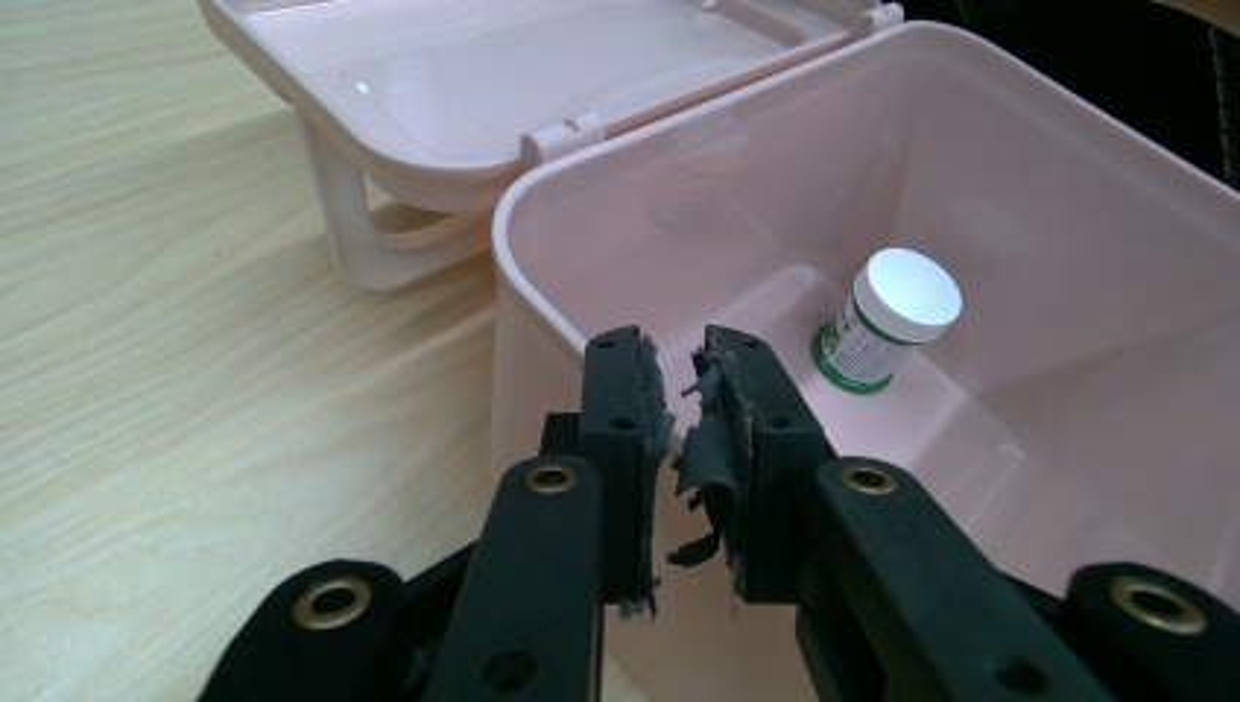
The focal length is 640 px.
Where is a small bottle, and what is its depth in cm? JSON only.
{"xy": [902, 308], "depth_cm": 24.3}
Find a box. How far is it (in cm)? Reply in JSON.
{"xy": [712, 220], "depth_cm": 22.5}
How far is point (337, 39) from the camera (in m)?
0.224
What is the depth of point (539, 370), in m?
0.119
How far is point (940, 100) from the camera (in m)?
0.247
